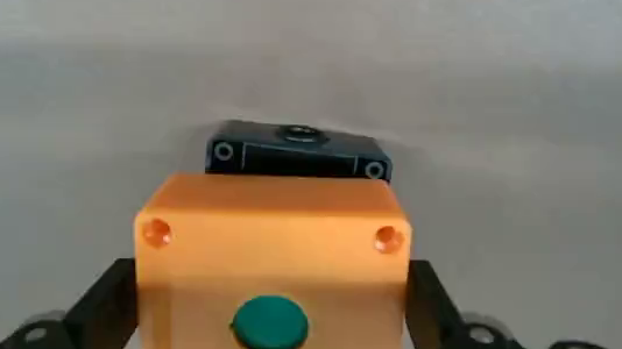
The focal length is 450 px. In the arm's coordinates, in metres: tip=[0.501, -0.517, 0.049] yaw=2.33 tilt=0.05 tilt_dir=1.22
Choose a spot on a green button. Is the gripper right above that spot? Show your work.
Green button: pixel (269, 326)
Going straight down, the gripper lands at: (276, 266)
Offset right in the picture: about -0.001 m
Offset up in the picture: about -0.004 m
Picture right, in the arm's axes = (cos(yaw), sin(yaw)) = (cos(2.33), sin(2.33)) = (-0.688, 0.725)
Picture up, in the arm's axes = (-sin(yaw), cos(yaw)) = (-0.725, -0.688)
Move = offset right * picture right + offset up * picture up = -0.001 * (-0.688, 0.725) + (-0.004) * (-0.725, -0.688) = (0.004, 0.002) m
Goal = tip + move = (0.501, -0.517) + (0.004, 0.002) = (0.505, -0.515) m
Length of the move = sqrt(0.004^2 + 0.002^2) = 0.004 m
Lined up (within 0.02 m)? 0.004 < 0.02, so yes
